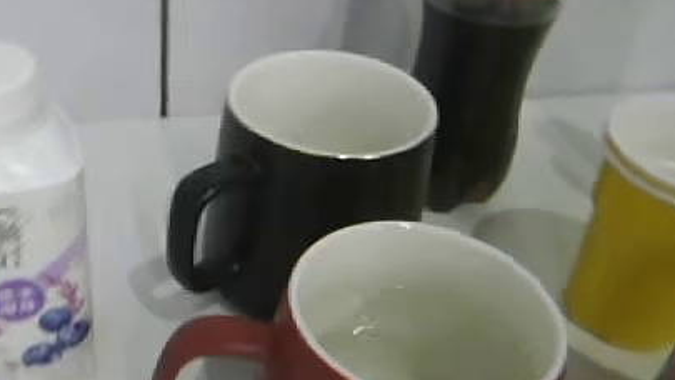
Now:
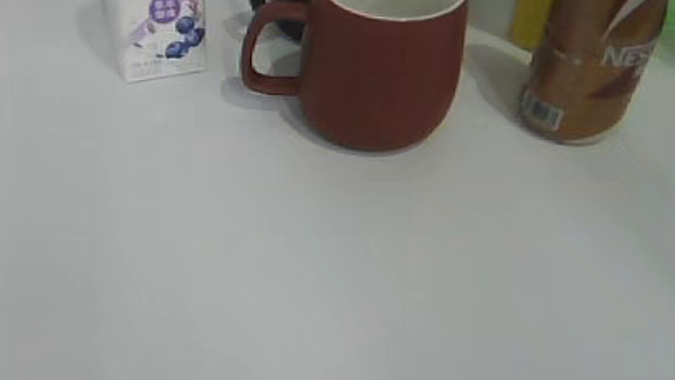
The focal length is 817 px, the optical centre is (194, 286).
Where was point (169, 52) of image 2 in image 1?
[28, 358]
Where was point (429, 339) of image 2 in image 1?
out of view
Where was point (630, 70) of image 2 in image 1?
out of view
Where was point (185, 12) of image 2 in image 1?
[55, 302]
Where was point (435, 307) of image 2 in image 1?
out of view
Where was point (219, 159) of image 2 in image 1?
out of view
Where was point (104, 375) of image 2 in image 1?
out of view
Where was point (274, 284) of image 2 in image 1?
out of view
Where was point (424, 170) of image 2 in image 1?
out of view
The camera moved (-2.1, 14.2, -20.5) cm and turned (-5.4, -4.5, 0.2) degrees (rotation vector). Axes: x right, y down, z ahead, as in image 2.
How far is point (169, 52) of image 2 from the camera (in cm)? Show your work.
Same point in image 1: (28, 358)
Lens distortion: small
With the camera's turn undone = (28, 358) rotated by (5.4, 4.5, -0.2) degrees = (95, 281)
Shift in y = 281 - 52 = 229 px
Pixels from centre = 281 - 286 = -5 px
Depth = (focal length * move down - pixels from centre * move ahead) / shift = (817 * 14.2 - (-5) * (-20.5)) / 229 = (11601.4 - 102.5) / 229 = 11498.9 / 229 = 50.2 cm
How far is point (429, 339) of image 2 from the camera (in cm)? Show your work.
Same point in image 1: out of view, so can't triangulate
Estimated depth ≈ 37.3 cm
